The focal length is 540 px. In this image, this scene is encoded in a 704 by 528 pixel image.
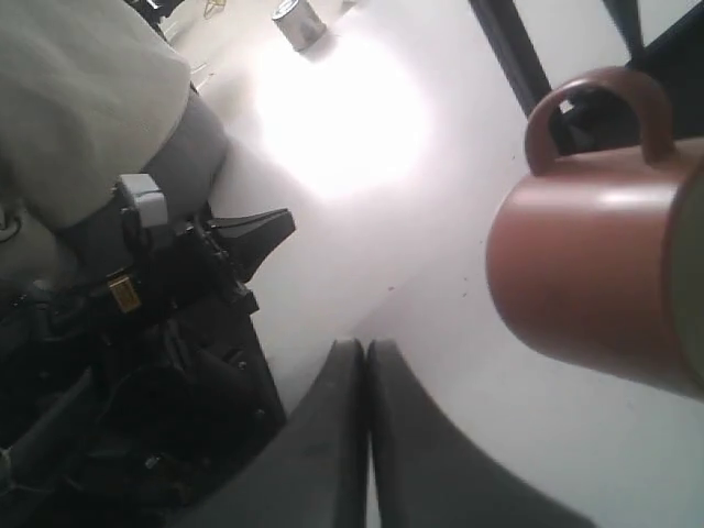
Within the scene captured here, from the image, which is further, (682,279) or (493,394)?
(493,394)

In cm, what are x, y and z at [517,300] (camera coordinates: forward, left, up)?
(20.0, -6.1, -2.3)

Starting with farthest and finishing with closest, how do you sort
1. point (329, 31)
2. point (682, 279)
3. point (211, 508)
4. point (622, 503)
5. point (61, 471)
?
1. point (329, 31)
2. point (61, 471)
3. point (622, 503)
4. point (682, 279)
5. point (211, 508)

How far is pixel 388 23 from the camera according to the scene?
916 mm

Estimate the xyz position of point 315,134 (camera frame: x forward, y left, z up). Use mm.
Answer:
(821, 53, 158)

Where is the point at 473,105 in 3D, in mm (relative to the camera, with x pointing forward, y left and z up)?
(659, -149, 163)

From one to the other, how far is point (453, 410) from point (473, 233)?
0.18m

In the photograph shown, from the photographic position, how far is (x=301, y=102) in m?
0.91

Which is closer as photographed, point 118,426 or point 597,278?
point 597,278

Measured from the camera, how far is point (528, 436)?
1.289 ft

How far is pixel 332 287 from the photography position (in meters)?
0.60

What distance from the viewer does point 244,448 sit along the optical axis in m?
0.50

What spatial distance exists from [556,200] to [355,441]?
13.6 centimetres

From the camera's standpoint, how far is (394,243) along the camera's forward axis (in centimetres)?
58.5

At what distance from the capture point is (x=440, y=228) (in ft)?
1.84

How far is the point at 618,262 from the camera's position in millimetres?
161

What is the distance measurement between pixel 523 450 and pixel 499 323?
0.347 feet

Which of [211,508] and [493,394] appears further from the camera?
[493,394]

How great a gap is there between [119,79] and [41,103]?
112 millimetres

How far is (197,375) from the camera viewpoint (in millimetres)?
474

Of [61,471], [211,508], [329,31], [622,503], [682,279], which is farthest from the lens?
[329,31]

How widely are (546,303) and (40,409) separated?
0.41 meters
